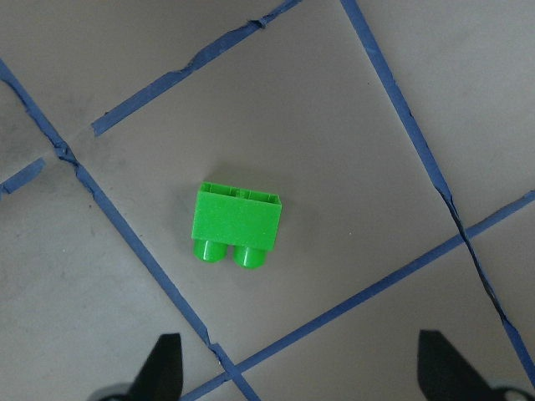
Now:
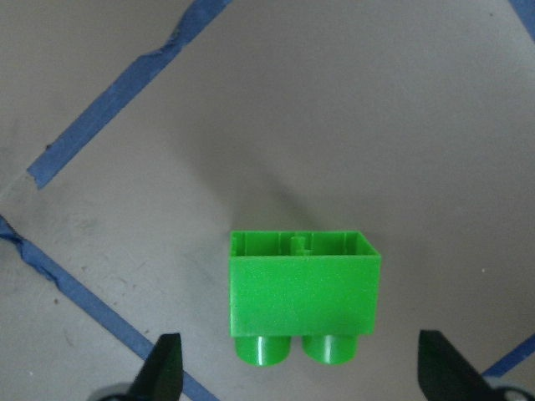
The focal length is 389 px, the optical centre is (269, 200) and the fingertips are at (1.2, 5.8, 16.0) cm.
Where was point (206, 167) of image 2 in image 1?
[194, 142]
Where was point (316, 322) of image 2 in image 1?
[241, 237]
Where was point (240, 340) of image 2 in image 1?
[195, 241]
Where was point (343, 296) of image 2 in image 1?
[258, 224]
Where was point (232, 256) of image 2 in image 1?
[200, 192]
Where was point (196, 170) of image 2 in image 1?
[189, 142]
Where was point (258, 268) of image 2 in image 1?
[214, 200]
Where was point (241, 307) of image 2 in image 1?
[199, 221]
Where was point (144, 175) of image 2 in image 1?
[158, 139]
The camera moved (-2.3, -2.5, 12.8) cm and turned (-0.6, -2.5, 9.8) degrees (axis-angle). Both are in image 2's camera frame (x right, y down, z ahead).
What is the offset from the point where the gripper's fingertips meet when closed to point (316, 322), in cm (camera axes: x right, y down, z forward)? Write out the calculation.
In image 1: (241, 237)
Lens distortion: small
Without the rotation = (241, 237) rotated by (0.6, 2.5, -9.8) degrees = (264, 236)
Parallax in y = 236 - 322 = -86 px
Pixels from centre = 236 - 200 = 36 px
Depth = (focal length * move down - pixels from centre * move ahead) / parallax = (389 * (-2.5) - 36 * 12.8) / (-86) = (-972.5 - 460.8) / (-86) = -1433.3 / (-86) = 16.7 cm
Right of the camera = (x - centre x) * depth / focal length = (316 - 269) * 16.7 / 389 = 2.0 cm
Down from the camera = (y - centre y) * depth / focal length = (322 - 200) * 16.7 / 389 = 5.2 cm
From the fingertips = (right, down, depth) - fingertips = (2.0, 5.2, 16.7) - (1.2, 5.8, 16.0) = (0.8, -0.6, 0.7) cm
Between the fingers? maybe
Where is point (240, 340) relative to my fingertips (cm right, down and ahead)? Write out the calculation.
In image 1: (195, 241)
Lens distortion: small
Without the rotation = (195, 241) rotated by (0.6, 2.5, -9.8) degrees = (220, 247)
Parallax in y = 247 - 340 = -93 px
Pixels from centre = 247 - 200 = 47 px
Depth = (focal length * move down - pixels from centre * move ahead) / parallax = (389 * (-2.5) - 47 * 12.8) / (-93) = (-972.5 - 601.6) / (-93) = -1574.1 / (-93) = 16.9 cm
Right of the camera = (x - centre x) * depth / focal length = (240 - 269) * 16.9 / 389 = -1.3 cm
Down from the camera = (y - centre y) * depth / focal length = (340 - 200) * 16.9 / 389 = 6.1 cm
From the fingertips = (right, down, depth) - fingertips = (-1.3, 6.1, 16.9) - (1.2, 5.8, 16.0) = (-2.5, 0.3, 0.9) cm
Between the fingers? maybe
